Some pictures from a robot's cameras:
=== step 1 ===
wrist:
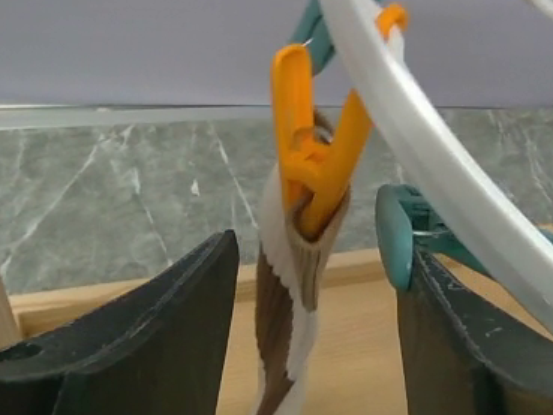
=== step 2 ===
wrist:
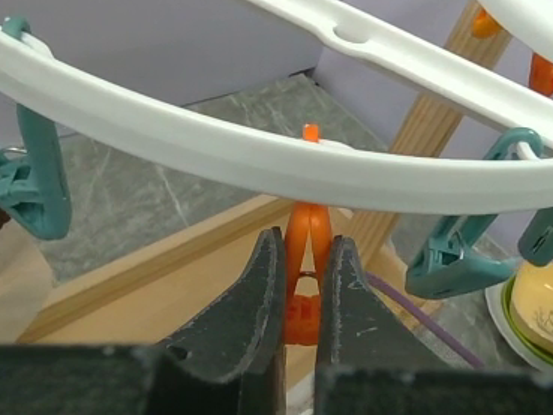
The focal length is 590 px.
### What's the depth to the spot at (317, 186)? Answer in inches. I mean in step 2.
5.1

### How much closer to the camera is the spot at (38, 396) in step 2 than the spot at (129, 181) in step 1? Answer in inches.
22.8

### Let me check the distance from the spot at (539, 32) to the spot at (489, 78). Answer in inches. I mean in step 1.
3.6

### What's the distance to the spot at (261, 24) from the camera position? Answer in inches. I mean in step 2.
33.8

